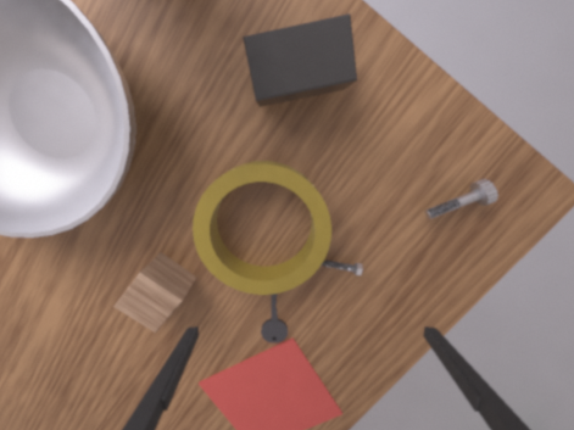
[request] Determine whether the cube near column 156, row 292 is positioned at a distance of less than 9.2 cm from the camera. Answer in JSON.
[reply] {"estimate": false}
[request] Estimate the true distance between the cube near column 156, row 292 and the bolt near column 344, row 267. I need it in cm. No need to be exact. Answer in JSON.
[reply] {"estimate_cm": 14}
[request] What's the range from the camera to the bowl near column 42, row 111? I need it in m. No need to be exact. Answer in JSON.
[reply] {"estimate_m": 0.19}
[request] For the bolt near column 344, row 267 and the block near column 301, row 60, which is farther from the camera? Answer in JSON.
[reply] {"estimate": "bolt"}
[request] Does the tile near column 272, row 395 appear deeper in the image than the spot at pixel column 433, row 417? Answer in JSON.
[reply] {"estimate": false}
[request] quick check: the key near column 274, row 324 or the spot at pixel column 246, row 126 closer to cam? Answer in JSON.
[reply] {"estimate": "spot at pixel column 246, row 126"}
